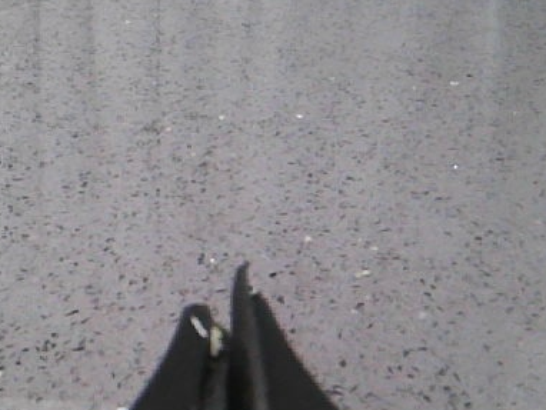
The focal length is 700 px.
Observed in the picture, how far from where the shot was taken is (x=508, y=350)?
20.6 cm

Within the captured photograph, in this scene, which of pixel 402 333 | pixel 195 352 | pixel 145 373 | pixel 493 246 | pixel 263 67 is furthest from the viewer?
pixel 263 67

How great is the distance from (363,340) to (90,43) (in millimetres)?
234

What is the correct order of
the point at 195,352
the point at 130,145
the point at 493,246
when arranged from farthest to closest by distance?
the point at 130,145
the point at 493,246
the point at 195,352

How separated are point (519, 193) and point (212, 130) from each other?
0.122 metres

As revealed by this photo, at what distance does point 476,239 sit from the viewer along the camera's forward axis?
0.810ft

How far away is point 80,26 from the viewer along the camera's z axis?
0.378 meters

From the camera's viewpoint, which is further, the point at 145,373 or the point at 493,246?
the point at 493,246

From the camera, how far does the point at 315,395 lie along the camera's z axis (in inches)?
3.38

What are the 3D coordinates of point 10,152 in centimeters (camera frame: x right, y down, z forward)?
(-10.3, -2.1, 26.8)

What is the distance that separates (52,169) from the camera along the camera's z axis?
261mm

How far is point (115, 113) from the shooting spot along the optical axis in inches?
11.82

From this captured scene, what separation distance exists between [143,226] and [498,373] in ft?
0.383

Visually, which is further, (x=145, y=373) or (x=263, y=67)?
(x=263, y=67)

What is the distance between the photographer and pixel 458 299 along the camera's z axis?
221 millimetres

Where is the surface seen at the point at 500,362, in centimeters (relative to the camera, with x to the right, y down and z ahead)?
(6.2, 4.2, 20.2)

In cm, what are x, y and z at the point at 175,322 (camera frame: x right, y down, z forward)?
(-2.8, 3.3, 20.2)

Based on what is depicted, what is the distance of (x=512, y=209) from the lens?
0.264m

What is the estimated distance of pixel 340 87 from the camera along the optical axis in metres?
0.338

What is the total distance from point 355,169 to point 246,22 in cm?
16.1

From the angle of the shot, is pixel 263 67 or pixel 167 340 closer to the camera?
pixel 167 340

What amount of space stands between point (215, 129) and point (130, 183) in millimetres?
54

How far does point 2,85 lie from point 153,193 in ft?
0.372
